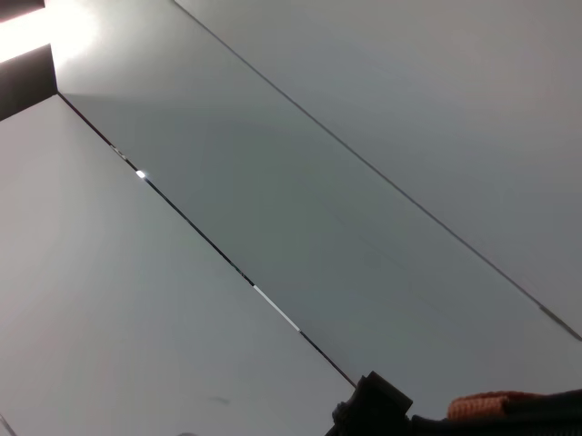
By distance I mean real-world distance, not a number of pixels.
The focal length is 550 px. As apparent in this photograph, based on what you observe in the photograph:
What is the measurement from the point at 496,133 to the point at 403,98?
0.318 ft

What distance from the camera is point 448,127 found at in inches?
20.21

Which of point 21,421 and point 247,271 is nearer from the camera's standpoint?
point 21,421

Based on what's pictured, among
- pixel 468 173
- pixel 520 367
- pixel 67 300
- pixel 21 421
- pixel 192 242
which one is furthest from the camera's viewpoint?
pixel 192 242

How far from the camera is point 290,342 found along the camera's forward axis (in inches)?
36.66

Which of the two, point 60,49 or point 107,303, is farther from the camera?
point 60,49

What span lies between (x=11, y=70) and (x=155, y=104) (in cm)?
216.6

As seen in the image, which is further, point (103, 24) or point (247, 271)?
point (247, 271)

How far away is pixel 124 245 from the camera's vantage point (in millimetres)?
979

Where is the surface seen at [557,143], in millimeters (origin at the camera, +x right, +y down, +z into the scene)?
(210, -61, 448)

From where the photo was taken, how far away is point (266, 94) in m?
0.676

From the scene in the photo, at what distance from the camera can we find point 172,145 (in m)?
0.921

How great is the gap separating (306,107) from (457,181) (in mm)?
198

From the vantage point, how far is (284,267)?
2.881ft

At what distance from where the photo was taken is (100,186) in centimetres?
104.2

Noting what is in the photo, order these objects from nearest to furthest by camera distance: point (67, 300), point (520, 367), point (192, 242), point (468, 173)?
point (468, 173)
point (520, 367)
point (67, 300)
point (192, 242)

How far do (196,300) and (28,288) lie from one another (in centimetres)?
26.9

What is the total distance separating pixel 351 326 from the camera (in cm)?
83.3

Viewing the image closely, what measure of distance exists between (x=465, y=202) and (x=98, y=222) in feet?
2.261

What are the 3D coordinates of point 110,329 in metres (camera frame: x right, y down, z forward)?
(-0.299, 0.176, 0.888)

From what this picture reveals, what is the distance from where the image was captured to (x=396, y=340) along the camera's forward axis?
0.769 meters

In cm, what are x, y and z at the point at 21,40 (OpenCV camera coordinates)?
(-100.7, -65.6, 203.1)

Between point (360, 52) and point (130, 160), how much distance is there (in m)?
0.658
